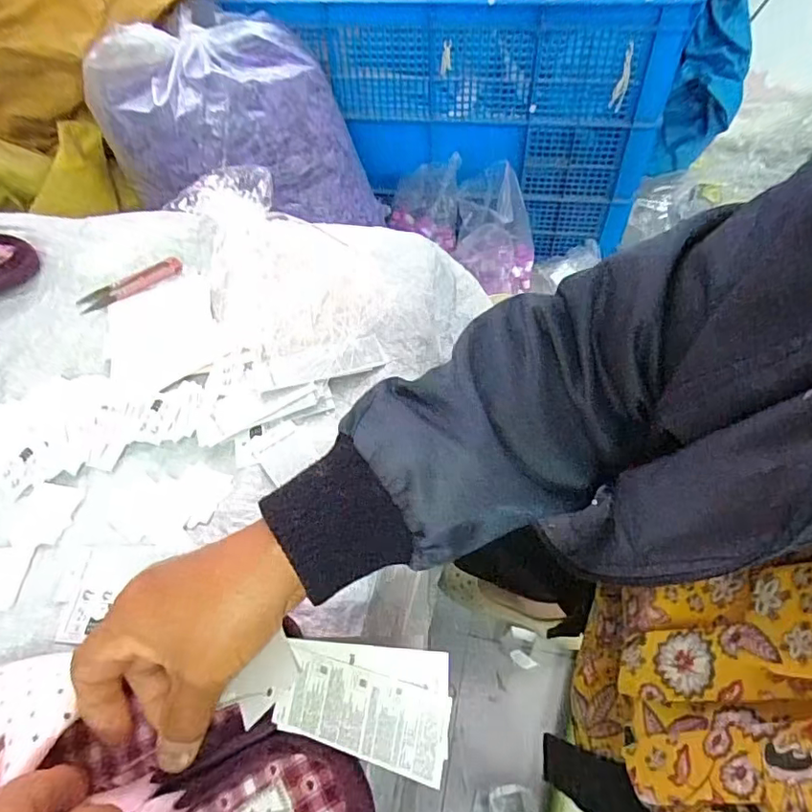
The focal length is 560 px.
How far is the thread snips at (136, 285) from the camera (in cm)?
56.0
